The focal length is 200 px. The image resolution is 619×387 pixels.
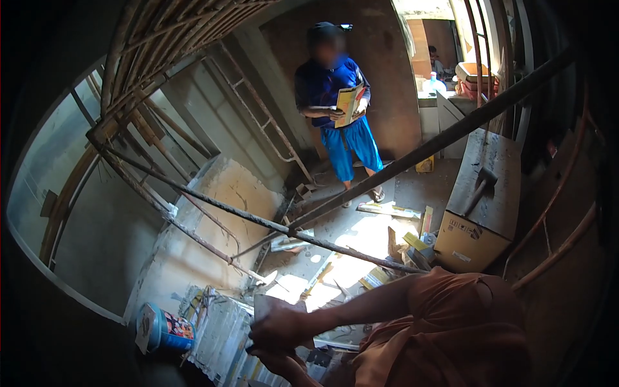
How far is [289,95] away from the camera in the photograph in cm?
191.4

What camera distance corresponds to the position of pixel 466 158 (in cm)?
80.1

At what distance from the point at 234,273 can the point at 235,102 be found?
147.7cm

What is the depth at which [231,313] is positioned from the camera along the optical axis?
1.018 meters

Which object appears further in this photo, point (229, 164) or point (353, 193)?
point (229, 164)

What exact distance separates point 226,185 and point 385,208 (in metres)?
1.389

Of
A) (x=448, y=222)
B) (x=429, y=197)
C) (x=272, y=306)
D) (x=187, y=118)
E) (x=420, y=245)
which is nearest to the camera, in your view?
(x=272, y=306)

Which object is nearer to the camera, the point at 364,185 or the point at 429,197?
the point at 364,185

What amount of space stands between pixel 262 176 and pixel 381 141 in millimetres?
1260

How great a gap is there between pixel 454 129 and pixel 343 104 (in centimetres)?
86.9

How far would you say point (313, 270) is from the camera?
1.587 m

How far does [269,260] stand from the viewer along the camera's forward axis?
6.075 feet

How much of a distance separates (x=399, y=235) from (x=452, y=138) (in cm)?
142.9

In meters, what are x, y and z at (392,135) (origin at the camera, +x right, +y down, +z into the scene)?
(0.814, -0.621, 1.721)

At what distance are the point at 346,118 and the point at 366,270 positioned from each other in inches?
42.82

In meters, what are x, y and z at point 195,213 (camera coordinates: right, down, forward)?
(-0.867, 0.106, 1.358)

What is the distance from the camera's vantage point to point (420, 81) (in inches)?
87.92

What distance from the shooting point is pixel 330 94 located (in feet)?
3.623

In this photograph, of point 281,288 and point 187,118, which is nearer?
point 187,118

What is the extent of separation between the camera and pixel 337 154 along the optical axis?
1491 millimetres

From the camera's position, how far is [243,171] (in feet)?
5.752

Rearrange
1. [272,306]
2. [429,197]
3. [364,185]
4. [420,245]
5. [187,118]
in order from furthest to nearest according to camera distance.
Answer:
[429,197] > [187,118] > [420,245] > [272,306] > [364,185]

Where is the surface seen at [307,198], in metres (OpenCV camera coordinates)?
(-0.003, -0.019, 2.120)
